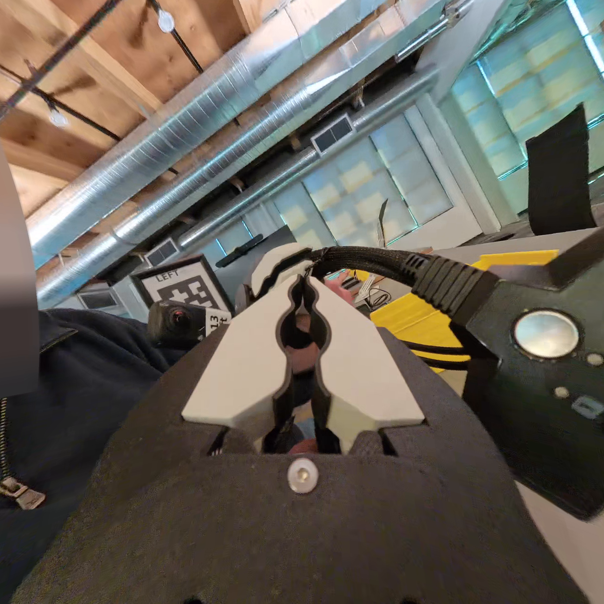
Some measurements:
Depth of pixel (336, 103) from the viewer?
391 centimetres

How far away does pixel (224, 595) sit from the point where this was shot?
4 centimetres

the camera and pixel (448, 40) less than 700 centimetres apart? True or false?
true

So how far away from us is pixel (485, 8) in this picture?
283 centimetres

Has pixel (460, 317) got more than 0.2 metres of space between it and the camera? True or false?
false

